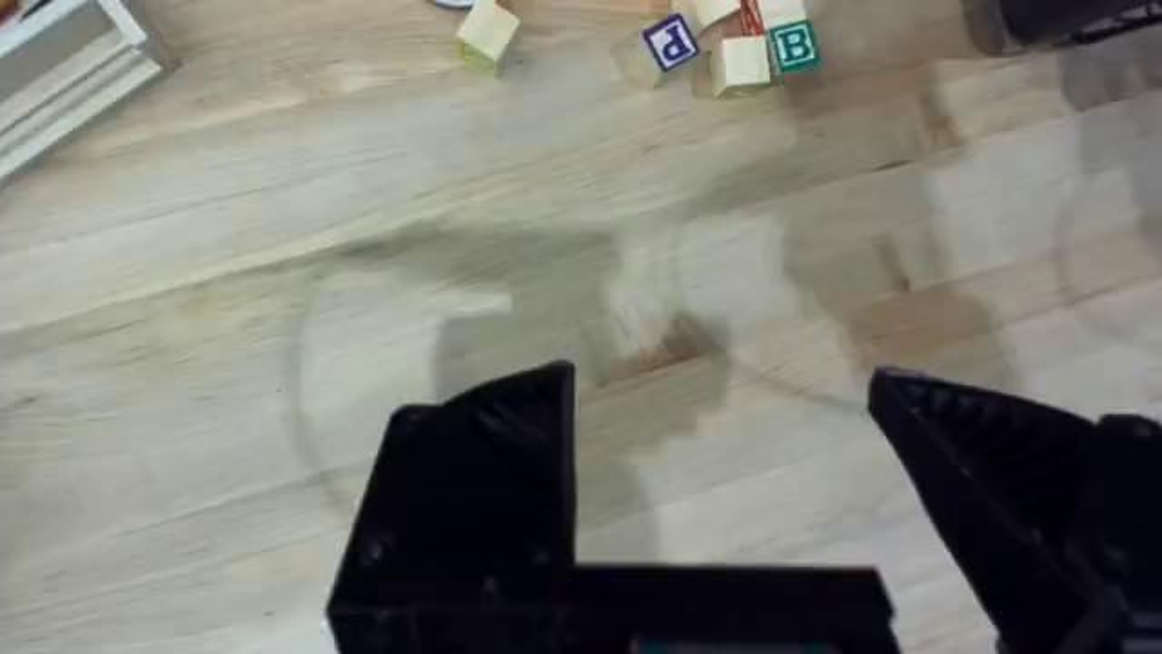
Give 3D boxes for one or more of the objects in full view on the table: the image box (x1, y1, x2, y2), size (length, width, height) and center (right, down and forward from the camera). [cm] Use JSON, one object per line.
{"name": "wooden letter block", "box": [710, 35, 772, 98], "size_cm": [3.4, 3.3, 3.1], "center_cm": [10.3, -17.1, 44.6]}
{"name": "wooden letter block", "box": [614, 15, 699, 87], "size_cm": [3.9, 3.9, 3.2], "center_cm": [4.9, -18.2, 43.9]}

